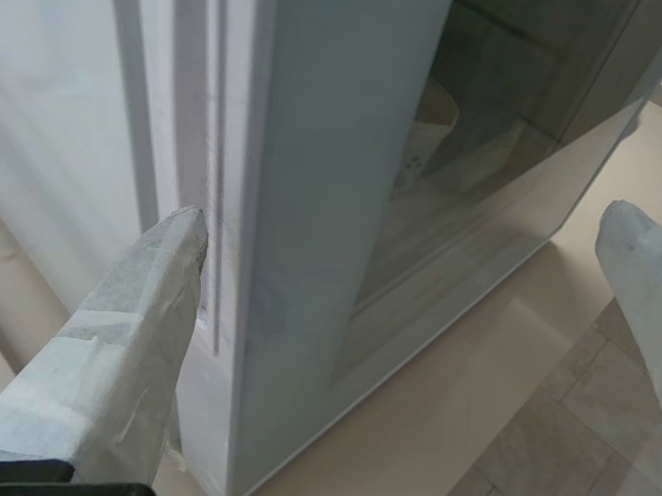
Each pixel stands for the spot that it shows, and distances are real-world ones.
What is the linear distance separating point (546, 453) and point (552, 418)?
10.5cm

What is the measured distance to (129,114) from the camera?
0.152m

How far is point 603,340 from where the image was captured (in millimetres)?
1633

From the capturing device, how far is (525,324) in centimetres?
45.0

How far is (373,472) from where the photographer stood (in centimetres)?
34.7

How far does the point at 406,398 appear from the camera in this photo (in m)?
0.386

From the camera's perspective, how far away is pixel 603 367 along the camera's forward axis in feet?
5.126

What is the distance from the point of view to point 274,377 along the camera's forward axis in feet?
0.750

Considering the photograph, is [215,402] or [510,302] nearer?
[215,402]

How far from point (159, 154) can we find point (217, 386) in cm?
10.2

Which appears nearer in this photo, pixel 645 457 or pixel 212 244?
pixel 212 244

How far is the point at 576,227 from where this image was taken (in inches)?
21.50

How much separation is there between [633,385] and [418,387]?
56.96 inches

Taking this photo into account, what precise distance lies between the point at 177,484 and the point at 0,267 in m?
0.211

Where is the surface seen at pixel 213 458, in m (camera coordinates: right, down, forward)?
(-0.057, 0.104, 0.271)

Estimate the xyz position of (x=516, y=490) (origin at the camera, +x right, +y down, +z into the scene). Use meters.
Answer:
(0.446, 0.582, 1.281)

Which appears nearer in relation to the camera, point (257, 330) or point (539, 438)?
point (257, 330)
